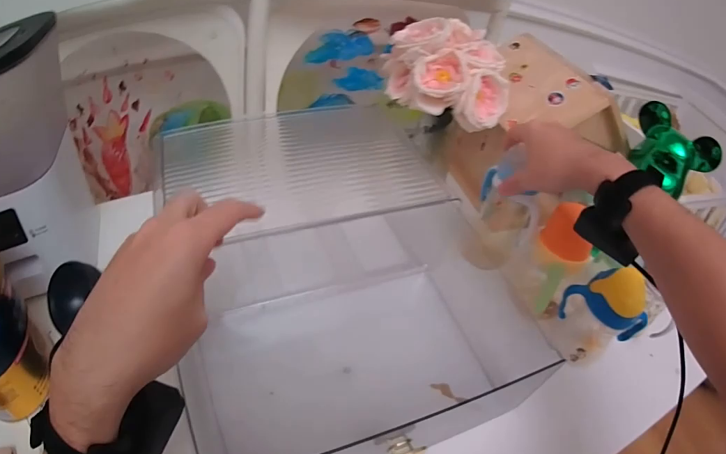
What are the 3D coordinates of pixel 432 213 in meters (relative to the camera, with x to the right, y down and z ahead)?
(0.104, -0.021, 0.641)

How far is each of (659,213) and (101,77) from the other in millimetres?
766

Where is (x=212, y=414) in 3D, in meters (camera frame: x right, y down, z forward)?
(-0.156, 0.181, 0.381)

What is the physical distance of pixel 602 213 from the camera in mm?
339

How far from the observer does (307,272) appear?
532mm

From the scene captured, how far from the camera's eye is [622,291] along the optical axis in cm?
38.3

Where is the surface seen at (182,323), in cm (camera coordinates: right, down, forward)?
(-10.4, 5.1, 22.3)

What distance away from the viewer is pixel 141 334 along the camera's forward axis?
199 mm

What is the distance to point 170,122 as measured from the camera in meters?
0.688

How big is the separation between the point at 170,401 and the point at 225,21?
1.935ft

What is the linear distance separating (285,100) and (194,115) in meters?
0.173

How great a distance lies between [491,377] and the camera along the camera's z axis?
0.444m

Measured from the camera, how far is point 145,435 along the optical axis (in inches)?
9.27

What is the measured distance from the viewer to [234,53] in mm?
663

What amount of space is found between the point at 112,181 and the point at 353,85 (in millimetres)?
508

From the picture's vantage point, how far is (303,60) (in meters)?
0.758
